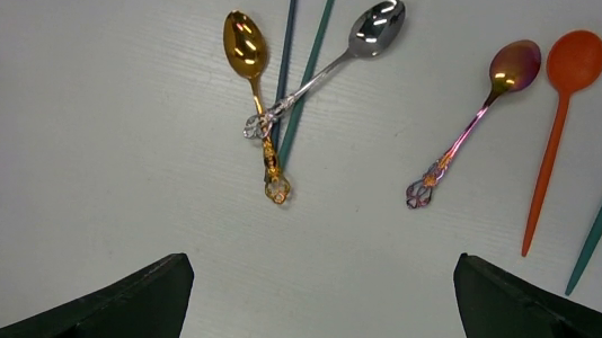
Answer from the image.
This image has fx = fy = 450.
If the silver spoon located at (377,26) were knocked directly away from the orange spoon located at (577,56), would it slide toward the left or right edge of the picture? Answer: Left.
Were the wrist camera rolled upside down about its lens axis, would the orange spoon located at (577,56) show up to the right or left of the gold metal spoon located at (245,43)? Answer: Left.
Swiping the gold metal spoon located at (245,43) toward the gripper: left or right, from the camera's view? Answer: Right.
